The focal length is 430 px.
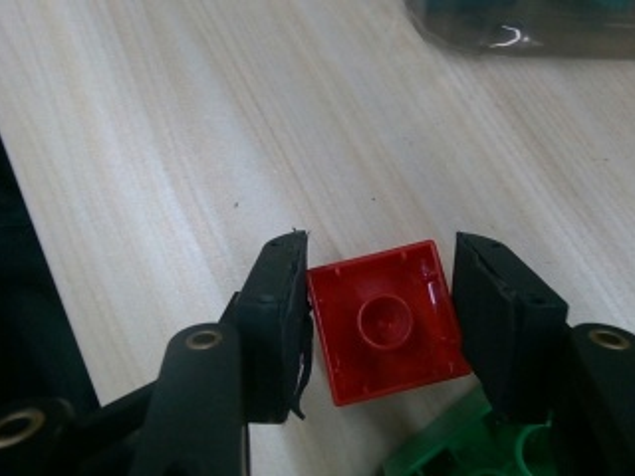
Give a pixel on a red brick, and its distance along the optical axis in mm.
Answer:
[385,322], 101 mm

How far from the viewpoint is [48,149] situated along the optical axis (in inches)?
5.73

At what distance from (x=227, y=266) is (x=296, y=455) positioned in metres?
0.056

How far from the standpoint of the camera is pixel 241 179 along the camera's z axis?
136 millimetres

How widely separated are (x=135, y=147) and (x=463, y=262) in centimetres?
11.0

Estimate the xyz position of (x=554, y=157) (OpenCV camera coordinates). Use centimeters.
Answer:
(7.2, -2.4, 12.6)

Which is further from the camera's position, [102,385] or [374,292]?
[102,385]

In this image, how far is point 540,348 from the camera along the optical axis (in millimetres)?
68

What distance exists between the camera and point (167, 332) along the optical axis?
5.05 inches

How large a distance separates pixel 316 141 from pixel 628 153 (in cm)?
9.5

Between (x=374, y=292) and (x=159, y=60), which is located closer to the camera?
(x=374, y=292)

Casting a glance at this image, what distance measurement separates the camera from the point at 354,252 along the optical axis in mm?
127

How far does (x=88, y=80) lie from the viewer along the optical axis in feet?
0.492

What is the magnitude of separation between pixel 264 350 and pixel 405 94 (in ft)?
0.320

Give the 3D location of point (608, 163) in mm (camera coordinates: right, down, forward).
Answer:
(88, -22, 124)

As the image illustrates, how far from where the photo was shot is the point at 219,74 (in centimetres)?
14.5

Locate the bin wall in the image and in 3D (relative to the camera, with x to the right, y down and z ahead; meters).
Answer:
[598, 24], at (0.090, -0.068, 0.132)

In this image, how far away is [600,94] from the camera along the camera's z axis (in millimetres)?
129

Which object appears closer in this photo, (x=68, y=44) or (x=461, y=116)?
(x=461, y=116)

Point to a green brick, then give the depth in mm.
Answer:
[461,441], 101 mm
